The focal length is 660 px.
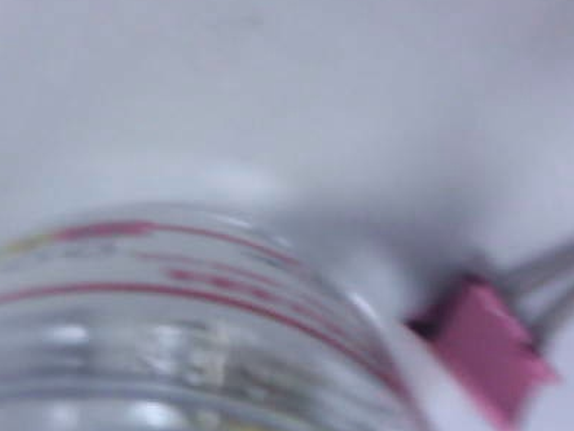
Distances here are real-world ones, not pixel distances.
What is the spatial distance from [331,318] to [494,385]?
0.03 meters

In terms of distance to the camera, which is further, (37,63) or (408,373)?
(408,373)

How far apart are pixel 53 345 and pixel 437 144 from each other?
7.7 cm

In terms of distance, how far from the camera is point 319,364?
12.3 cm

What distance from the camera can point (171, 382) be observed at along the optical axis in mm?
117

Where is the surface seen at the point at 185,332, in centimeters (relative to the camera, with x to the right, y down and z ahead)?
(-1.8, 2.1, 11.8)

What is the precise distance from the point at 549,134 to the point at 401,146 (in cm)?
2.6

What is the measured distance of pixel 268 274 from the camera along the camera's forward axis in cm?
12.0

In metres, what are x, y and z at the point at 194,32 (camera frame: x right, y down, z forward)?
(-0.015, -0.029, 0.108)

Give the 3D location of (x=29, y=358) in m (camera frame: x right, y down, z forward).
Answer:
(-0.046, 0.026, 0.116)

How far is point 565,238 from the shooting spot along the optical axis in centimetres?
12.5

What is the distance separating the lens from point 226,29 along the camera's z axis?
109 mm

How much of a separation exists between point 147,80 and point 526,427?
10.0 cm

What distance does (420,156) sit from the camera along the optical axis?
0.387ft

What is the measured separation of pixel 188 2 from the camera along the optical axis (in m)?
0.11

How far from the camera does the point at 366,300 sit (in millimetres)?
124

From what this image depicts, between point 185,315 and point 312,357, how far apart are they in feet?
0.08

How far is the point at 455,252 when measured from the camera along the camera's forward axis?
123 mm

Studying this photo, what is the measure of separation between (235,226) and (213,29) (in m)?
0.03
